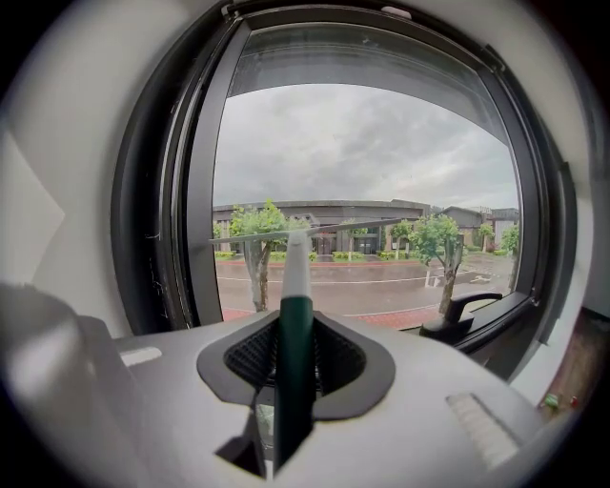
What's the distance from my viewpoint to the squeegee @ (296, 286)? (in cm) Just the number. 10.2
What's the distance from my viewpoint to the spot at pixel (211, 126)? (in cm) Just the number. 16.5
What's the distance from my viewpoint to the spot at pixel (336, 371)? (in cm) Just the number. 6.7
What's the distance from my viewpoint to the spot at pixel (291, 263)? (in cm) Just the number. 11.4
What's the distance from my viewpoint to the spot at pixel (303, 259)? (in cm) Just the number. 11.6
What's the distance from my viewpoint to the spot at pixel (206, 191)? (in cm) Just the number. 18.2
